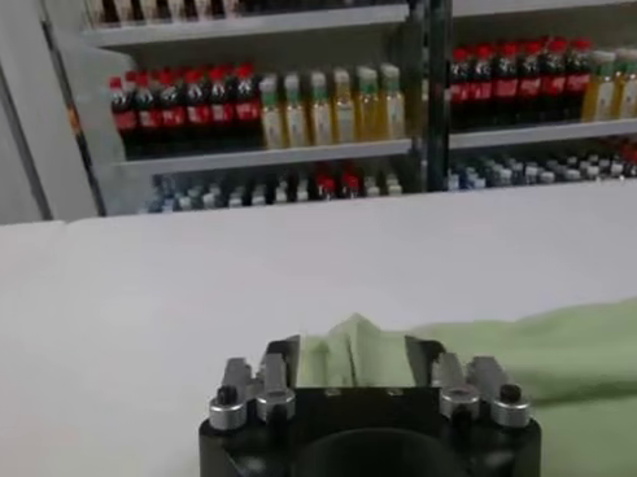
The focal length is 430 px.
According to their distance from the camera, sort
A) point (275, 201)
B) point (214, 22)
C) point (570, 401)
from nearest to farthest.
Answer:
point (570, 401) → point (214, 22) → point (275, 201)

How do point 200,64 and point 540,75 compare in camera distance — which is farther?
point 200,64

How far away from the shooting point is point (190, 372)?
0.320 metres

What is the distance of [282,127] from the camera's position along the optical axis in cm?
124.8

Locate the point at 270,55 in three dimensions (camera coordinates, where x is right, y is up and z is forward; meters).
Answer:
(-0.165, 0.631, 1.468)

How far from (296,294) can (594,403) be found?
0.800 ft

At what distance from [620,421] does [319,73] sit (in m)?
1.203

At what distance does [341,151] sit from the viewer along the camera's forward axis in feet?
4.080

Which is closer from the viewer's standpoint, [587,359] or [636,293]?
[587,359]

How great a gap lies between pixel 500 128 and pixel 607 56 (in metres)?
0.360

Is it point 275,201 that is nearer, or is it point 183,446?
point 183,446

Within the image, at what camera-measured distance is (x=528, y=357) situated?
11.35 inches

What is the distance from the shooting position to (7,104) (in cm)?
183.9

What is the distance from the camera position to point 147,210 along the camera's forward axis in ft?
4.416

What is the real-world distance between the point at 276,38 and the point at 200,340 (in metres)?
1.335

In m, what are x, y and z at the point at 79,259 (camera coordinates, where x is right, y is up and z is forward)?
(-0.278, -0.025, 0.499)

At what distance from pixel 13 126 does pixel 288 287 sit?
2.031 metres

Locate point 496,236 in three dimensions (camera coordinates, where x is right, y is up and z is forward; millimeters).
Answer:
(196, 2, 463)

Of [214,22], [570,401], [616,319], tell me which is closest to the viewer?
[570,401]

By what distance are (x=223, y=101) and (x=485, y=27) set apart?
912 mm

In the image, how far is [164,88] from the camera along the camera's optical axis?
1.221 metres

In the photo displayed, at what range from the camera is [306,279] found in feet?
1.378

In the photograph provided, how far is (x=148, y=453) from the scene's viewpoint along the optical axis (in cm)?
26.1
